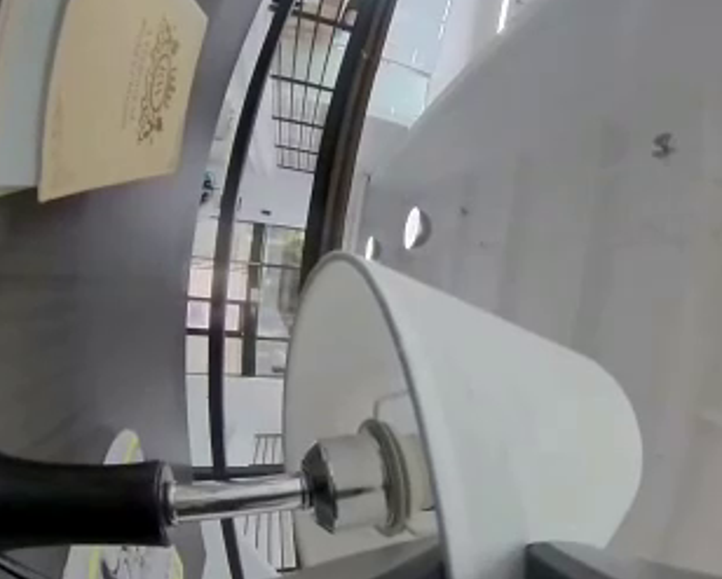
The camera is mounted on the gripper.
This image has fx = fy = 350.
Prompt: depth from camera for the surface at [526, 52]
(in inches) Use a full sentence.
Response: From where the picture was taken, the surface at [526, 52] is about 129.3 in away.

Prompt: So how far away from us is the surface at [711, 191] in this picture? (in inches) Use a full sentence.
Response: The camera is separated from the surface at [711, 191] by 63.4 in.

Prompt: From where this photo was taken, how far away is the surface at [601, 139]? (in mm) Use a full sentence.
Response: The range from the camera to the surface at [601, 139] is 2467 mm.

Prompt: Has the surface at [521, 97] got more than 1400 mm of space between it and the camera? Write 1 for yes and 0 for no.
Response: 1

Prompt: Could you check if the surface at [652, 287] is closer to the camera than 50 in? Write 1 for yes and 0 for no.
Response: 0

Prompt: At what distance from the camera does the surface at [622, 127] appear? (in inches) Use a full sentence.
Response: The z-distance from the camera to the surface at [622, 127] is 89.8 in.

